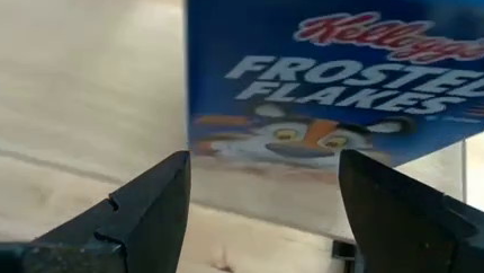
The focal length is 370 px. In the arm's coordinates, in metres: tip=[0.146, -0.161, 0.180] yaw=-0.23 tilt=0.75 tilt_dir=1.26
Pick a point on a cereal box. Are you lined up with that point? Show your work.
Cereal box: pixel (390, 10)
Going straight down, the gripper lands at: (251, 190)
Gap right in the image ≈ 0.007 m
Gap up in the image ≈ 0.008 m
Image right, in the arm's axes = (cos(yaw), sin(yaw)) = (cos(-0.23), sin(-0.23)) = (0.974, -0.228)
Image up, in the arm's axes = (-sin(yaw), cos(yaw)) = (0.228, 0.974)
Move = gap right × image right + gap up × image up = 0.007 × (0.974, -0.228) + 0.008 × (0.228, 0.974) = (0.009, 0.006) m
New position = tip + move = (0.146, -0.161) + (0.009, 0.006) = (0.155, -0.155) m
Distance to move = √(0.009² + 0.006²) = 0.011 m
Lined up (within 0.02 m)? 0.011 < 0.02, so yes
